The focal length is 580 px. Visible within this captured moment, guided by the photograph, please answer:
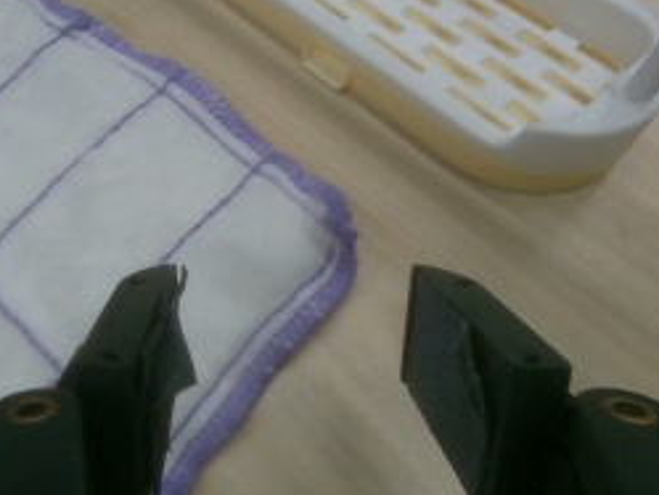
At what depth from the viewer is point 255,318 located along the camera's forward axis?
5.96 inches

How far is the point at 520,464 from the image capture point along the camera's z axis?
0.250ft

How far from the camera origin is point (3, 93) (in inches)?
7.12

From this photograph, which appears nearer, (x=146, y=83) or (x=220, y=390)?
(x=220, y=390)

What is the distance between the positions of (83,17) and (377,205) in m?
0.129

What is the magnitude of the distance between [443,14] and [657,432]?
160 mm

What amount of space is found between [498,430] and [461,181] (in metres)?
0.114

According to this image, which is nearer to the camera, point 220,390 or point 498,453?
point 498,453

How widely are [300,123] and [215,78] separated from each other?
0.034m

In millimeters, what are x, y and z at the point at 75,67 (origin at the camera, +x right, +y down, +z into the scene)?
(-87, -62, 189)

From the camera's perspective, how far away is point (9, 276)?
150 millimetres

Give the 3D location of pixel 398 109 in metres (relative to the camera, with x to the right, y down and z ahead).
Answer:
(0.020, -0.042, 0.184)

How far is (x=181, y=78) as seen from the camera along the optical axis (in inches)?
7.49

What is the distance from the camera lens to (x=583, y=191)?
0.182 m

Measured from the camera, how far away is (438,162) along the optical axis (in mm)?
182

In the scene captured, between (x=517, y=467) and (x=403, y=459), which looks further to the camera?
(x=403, y=459)

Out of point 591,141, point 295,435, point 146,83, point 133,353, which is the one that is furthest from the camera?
point 146,83

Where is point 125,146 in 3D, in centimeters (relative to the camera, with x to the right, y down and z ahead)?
(-6.4, -3.2, 17.5)

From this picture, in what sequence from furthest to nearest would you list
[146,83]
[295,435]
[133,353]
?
[146,83]
[295,435]
[133,353]

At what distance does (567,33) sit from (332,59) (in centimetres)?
7.3

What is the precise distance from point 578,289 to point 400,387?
0.186 ft

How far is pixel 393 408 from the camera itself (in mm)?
144

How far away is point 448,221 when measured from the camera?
0.172m
